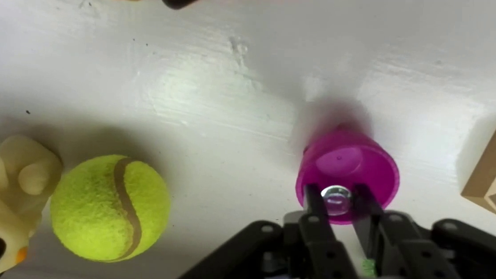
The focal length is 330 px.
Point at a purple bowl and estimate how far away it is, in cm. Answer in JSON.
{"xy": [377, 171], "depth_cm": 19.8}
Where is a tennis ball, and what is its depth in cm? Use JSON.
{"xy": [111, 208], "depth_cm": 17.3}
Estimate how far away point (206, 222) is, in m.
0.250
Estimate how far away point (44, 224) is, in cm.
25.2
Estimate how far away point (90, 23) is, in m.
0.170
